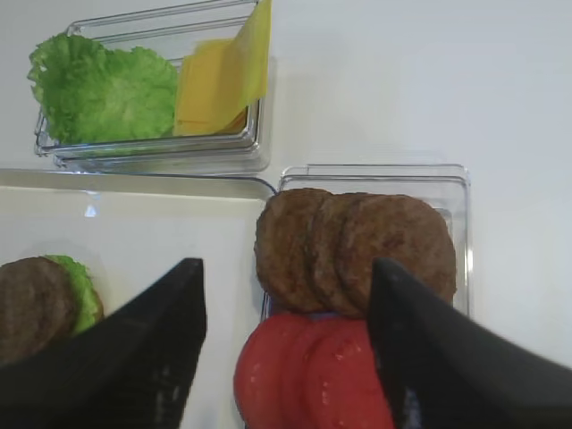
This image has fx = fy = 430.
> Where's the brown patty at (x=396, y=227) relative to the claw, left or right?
right
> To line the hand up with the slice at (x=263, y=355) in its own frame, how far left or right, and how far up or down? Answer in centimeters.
1.5 centimeters to the left / 12.5 centimeters down
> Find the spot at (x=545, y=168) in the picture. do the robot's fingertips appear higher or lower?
lower
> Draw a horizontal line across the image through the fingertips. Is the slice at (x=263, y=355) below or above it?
below
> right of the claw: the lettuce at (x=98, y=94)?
no
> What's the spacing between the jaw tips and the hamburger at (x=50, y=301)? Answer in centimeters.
29.6 centimeters
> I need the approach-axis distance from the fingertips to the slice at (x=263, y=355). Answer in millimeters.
118 millimeters
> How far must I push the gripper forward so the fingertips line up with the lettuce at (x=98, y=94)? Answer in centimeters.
31.8 centimeters
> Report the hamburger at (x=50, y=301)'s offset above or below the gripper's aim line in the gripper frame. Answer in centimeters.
13.2 centimeters down
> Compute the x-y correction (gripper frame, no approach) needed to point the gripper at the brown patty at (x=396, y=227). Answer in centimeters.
7.7 centimeters to the right / 6.1 centimeters down
